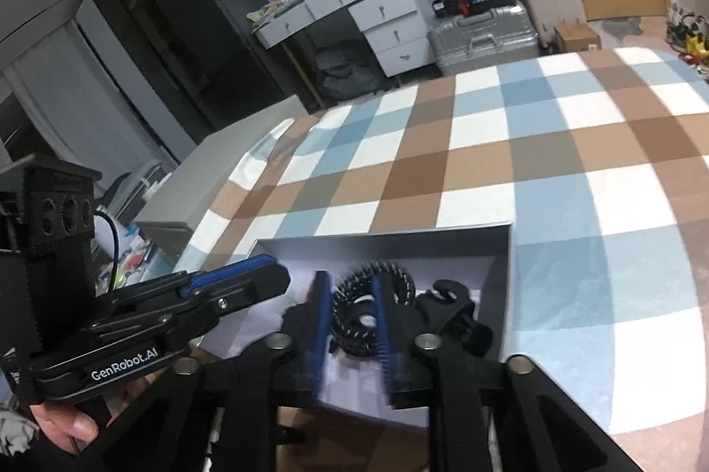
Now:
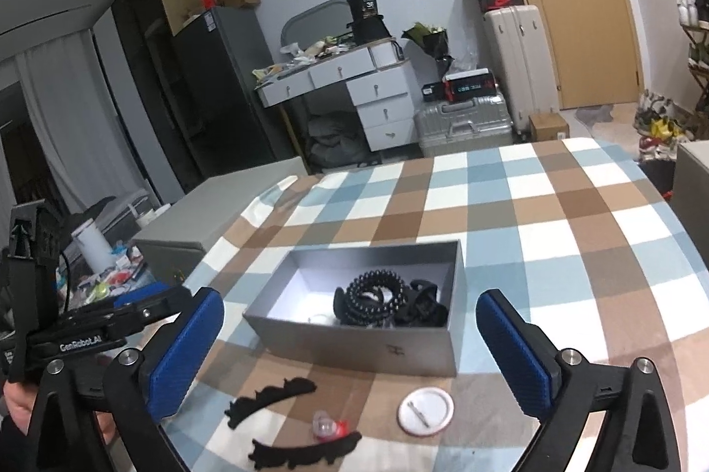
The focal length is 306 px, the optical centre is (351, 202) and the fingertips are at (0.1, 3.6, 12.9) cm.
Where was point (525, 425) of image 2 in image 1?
out of view
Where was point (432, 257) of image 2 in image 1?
[465, 248]
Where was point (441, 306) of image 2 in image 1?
[481, 327]
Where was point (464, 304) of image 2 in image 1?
[518, 314]
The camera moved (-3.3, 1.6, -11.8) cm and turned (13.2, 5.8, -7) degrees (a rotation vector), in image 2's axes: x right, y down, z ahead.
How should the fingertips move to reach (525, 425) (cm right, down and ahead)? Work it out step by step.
In image 1: out of view, so can't triangulate
Estimated depth ≈ 13.8 cm
Right of the camera ≈ 11.6 cm
Down from the camera ≈ 14.9 cm
Offset = (right, down, depth) - fingertips = (11.6, 14.9, 13.8) - (0.1, 3.6, 12.9) = (11.5, 11.3, 0.9) cm
Between the fingers? no
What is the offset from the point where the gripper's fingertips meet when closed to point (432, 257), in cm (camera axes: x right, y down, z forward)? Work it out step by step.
In image 1: (465, 248)
Lens distortion: small
Without the rotation = (465, 248) rotated by (-13.2, -5.8, 7) degrees = (426, 334)
Disparity in y = 334 - 257 = 77 px
Pixels from centre = 334 - 202 = 132 px
Depth = (focal length × move down - pixels from centre × move ahead) / disparity = (306 × 1.6 - 132 × (-11.8)) / 77 = (489.6 - (-1557.6)) / 77 = 2047.2 / 77 = 26.6 cm
Right of the camera ≈ 7.3 cm
Down from the camera ≈ 5.0 cm
Offset = (right, down, depth) - fingertips = (7.3, 5.0, 26.6) - (0.1, 3.6, 12.9) = (7.2, 1.4, 13.7) cm
Between the fingers? no
